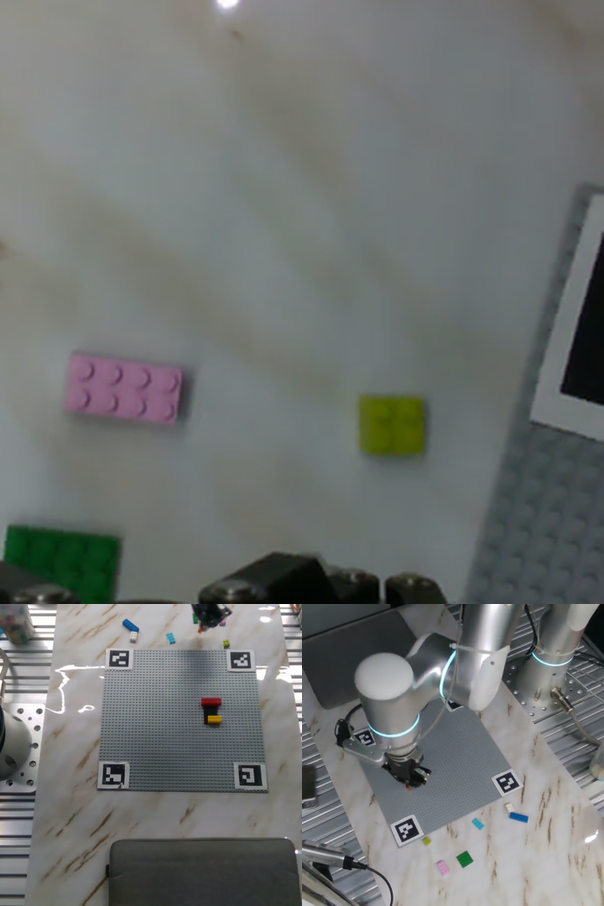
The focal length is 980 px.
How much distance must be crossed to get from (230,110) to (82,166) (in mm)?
47

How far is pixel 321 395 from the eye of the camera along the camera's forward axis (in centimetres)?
29.5

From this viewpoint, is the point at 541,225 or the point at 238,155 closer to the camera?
the point at 238,155

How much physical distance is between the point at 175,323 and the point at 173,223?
2.9 cm

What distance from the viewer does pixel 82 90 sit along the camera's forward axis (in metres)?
0.277

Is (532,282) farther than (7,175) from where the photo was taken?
Yes

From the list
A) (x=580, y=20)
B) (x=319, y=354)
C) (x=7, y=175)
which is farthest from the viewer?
(x=580, y=20)

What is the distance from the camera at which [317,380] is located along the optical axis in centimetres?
29.5

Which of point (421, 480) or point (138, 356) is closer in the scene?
point (138, 356)

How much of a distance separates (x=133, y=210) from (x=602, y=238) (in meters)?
0.142

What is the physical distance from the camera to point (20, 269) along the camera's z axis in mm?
273

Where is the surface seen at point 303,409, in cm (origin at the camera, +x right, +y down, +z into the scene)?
(0.1, 3.2, 29.4)

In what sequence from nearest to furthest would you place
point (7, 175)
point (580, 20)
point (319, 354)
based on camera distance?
point (7, 175), point (319, 354), point (580, 20)

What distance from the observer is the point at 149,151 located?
0.282 meters

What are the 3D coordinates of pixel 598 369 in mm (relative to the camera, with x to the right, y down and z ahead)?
(88, 20, 314)

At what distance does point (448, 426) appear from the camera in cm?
30.5

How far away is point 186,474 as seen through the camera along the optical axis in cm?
28.5

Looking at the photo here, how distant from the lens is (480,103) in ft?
1.008

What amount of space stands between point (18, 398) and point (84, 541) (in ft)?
0.148

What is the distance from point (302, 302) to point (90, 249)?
6.4 cm

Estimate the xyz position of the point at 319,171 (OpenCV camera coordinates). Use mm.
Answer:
(5, -39, 295)

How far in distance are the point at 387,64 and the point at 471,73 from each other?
0.086 feet

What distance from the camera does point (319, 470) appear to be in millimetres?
295
